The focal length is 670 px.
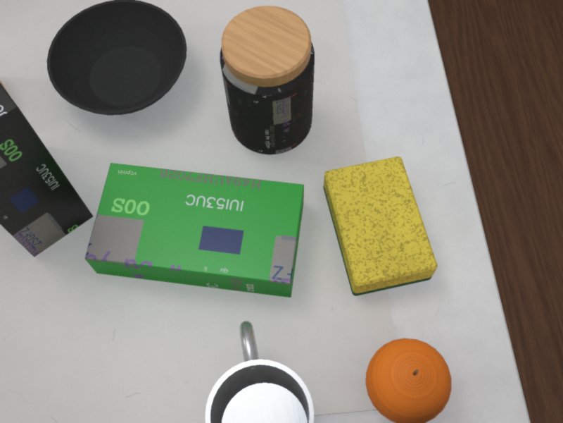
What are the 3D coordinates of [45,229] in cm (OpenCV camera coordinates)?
(-19.7, 1.5, 55.5)

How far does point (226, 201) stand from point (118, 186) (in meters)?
0.092

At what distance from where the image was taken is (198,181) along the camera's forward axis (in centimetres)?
56.0

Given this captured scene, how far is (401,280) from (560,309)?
86.2 cm

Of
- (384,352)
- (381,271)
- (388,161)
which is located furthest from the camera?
(388,161)

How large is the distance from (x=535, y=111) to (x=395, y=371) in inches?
44.94

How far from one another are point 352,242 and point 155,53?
0.279 meters

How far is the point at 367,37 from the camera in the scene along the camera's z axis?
66.9 cm

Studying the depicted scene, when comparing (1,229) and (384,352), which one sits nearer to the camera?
(384,352)

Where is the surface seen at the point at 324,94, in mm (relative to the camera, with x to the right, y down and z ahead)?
(41, -112, 638)

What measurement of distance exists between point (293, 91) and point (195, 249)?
0.148 meters

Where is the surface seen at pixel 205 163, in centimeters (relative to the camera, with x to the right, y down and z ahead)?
(-6.9, -4.4, 61.0)

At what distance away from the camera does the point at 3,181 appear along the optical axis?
1.556 ft

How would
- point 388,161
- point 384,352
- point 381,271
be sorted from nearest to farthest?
point 384,352 < point 381,271 < point 388,161

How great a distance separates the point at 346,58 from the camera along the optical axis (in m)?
0.655

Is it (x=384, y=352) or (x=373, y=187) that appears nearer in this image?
(x=384, y=352)

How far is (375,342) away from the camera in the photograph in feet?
1.771

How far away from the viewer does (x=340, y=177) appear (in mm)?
568

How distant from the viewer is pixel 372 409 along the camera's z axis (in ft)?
1.703

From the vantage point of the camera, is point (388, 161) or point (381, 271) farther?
point (388, 161)

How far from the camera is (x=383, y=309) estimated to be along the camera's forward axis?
0.551 m

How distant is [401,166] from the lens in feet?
1.874

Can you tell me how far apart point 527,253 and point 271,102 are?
0.951 metres
